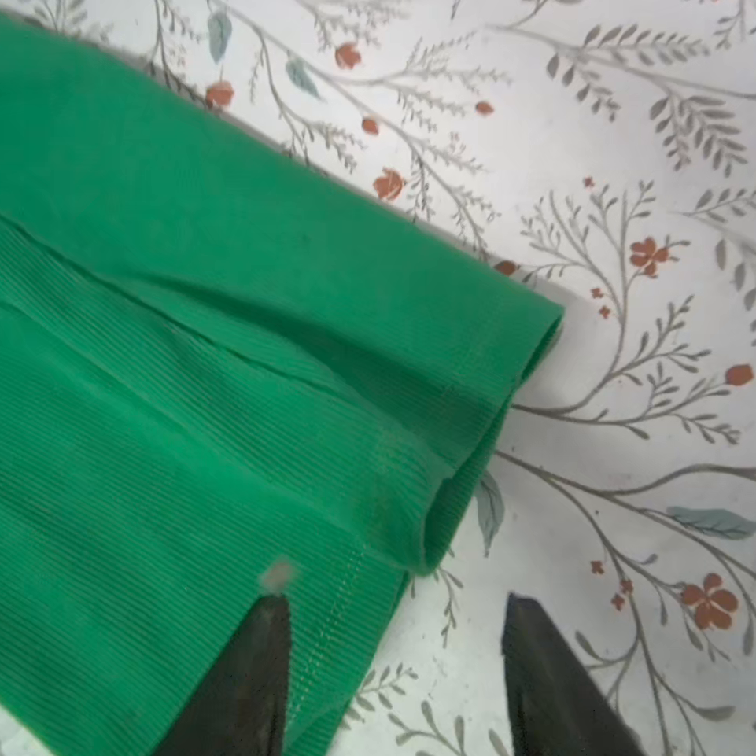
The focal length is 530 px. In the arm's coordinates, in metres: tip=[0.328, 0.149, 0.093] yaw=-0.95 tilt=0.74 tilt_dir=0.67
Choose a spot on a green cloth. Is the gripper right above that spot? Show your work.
Green cloth: pixel (53, 354)
Where the gripper would land: (404, 568)
Error right in the image: about -0.119 m
Error up in the image: about 0.064 m
Image right, in the arm's axes = (cos(yaw), sin(yaw)) = (cos(-0.95), sin(-0.95)) = (0.582, -0.813)
Image up, in the arm's axes = (-sin(yaw), cos(yaw)) = (0.813, 0.582)
Move = error right * image right + error up * image up = -0.119 * (0.582, -0.813) + 0.064 * (0.813, 0.582) = (-0.017, 0.134) m
Target = tip + move = (0.328, 0.149) + (-0.017, 0.134) = (0.311, 0.283) m
Length of the move = sqrt((-0.017)^2 + 0.134^2) = 0.135 m
Lined up (within 0.02 m)? 0.135 >= 0.02, so no
